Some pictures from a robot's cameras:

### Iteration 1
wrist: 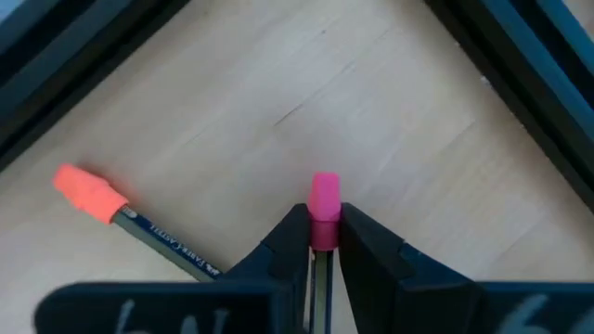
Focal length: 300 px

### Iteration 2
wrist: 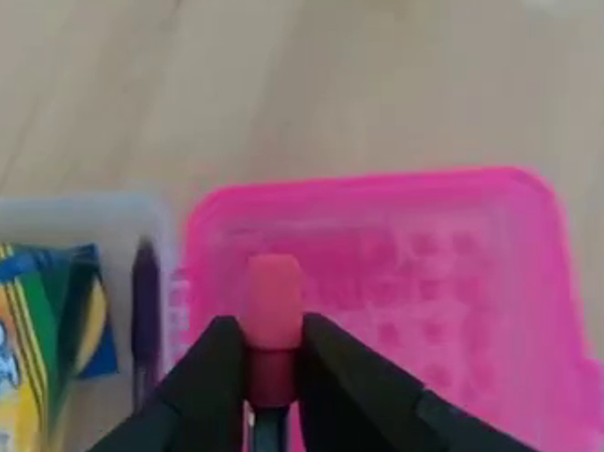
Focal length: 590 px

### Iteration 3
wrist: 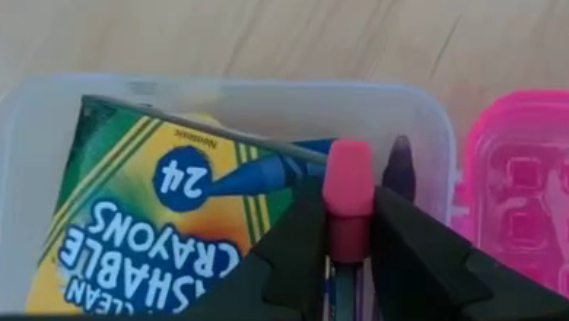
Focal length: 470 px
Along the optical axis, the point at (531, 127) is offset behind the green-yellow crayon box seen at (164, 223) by 0.026 m.
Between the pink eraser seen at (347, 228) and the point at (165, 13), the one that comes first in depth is the pink eraser seen at (347, 228).
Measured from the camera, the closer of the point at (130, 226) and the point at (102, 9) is the point at (130, 226).
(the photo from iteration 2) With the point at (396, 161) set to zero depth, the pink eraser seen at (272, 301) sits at -0.159 m.
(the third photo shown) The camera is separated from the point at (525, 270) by 0.150 m.
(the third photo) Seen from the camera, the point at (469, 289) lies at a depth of 0.064 m.
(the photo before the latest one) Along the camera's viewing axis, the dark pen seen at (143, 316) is 0.213 m out.
